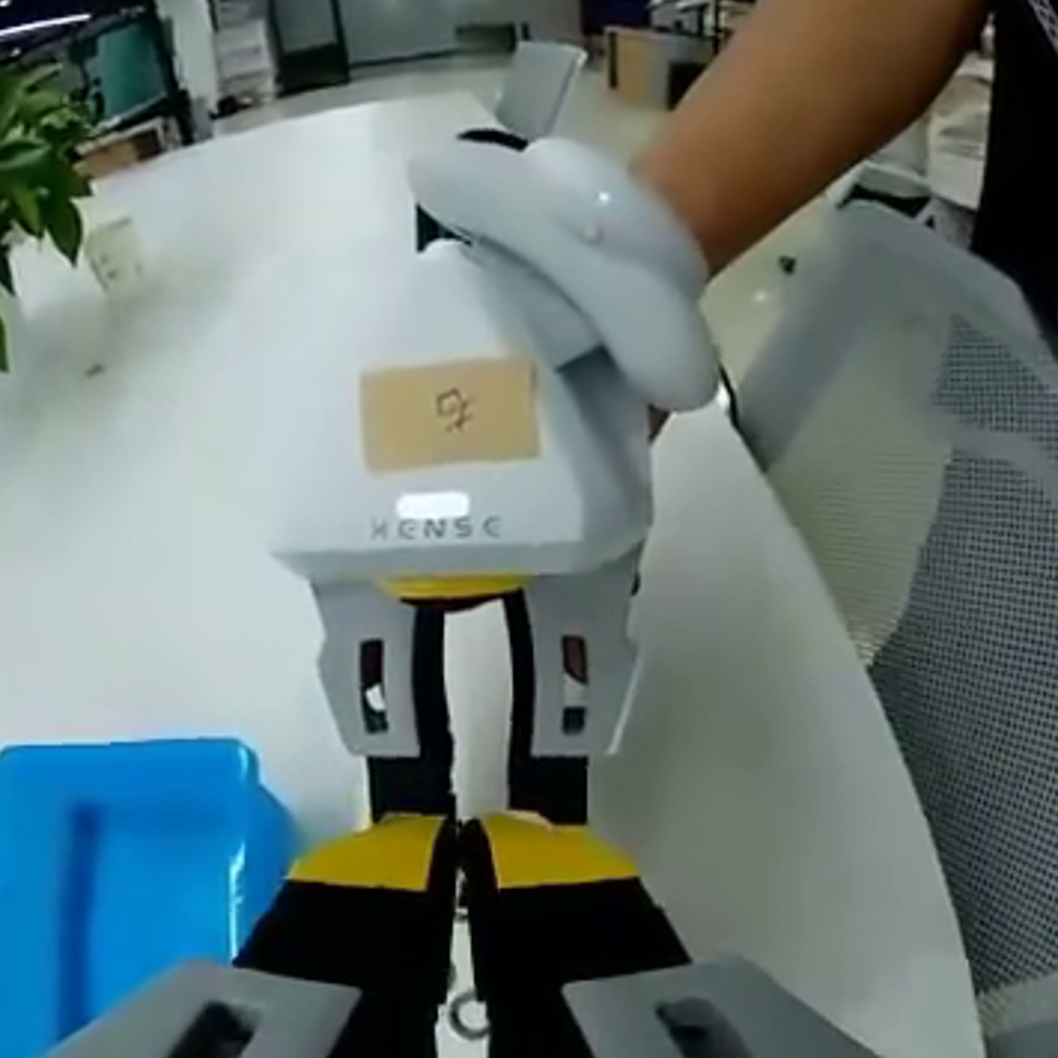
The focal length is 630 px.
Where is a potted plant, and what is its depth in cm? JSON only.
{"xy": [4, 195], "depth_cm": 34.0}
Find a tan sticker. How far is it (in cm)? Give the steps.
Location: (439, 412)
Endpoints: (361, 422), (533, 406)
Size in pixels = sqrt((533 - 361)^2 + (422 - 406)^2) = 173 px
Real size ≈ 2.5 cm
Distance = focal length * real size / size in pixels = 630 * 2.5 / 173 = 9.1 cm
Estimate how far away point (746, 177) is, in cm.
16.5
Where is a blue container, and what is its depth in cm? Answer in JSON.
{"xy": [135, 859], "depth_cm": 21.2}
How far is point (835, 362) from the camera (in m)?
0.303
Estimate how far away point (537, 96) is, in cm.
84.8
